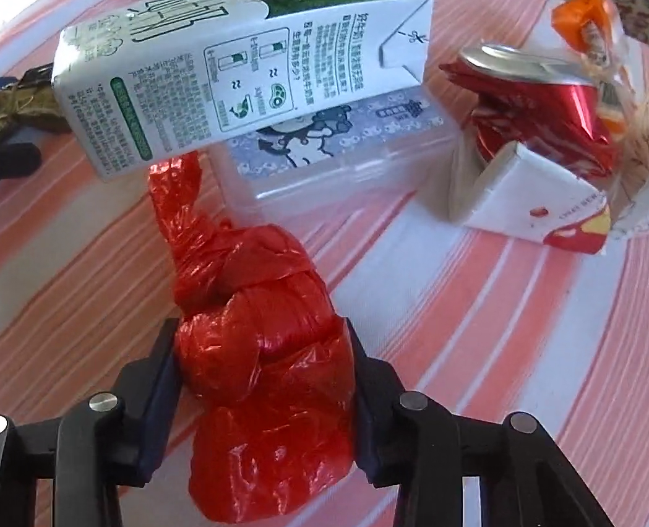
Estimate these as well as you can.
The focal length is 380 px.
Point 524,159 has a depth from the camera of 11.7 cm.
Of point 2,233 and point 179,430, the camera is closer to point 179,430.
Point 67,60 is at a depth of 8.2 cm.
